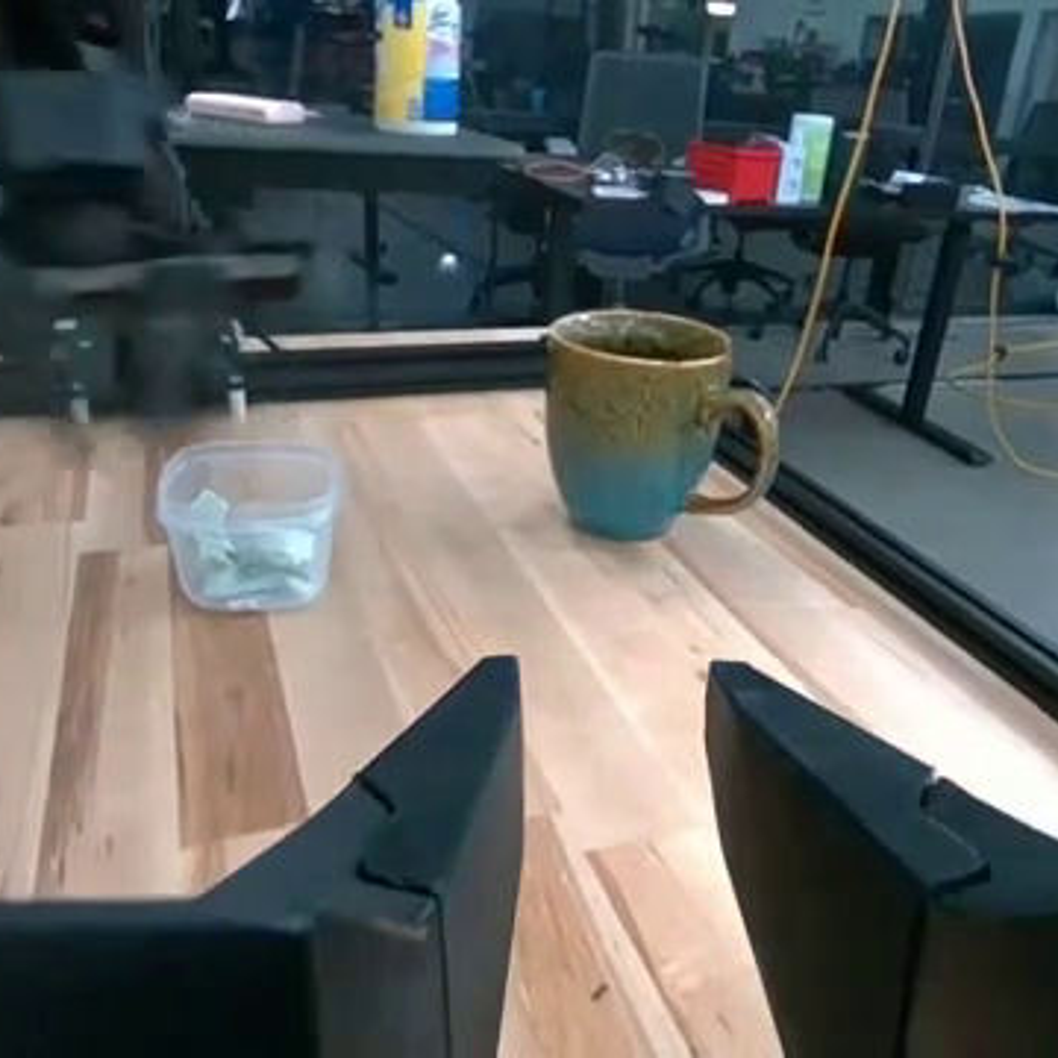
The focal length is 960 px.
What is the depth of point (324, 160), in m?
1.141
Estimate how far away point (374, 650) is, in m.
0.433
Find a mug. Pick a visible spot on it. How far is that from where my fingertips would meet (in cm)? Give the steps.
Where the fingertips would meet: pixel (627, 696), depth ~ 10.9 cm
Mug: pixel (642, 398), depth ~ 48.9 cm
Ahead = object depth - fingertip depth = 48.9 - 10.9 = 38.0 cm
Right of the fingertips ~ 4.4 cm
Down from the fingertips ~ -8.7 cm
Distance = sqrt(ahead**2 + right**2 + down**2) = sqrt(38.0**2 + 4.4**2 + (-8.7)**2) = 39.2 cm
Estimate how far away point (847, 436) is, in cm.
318.9
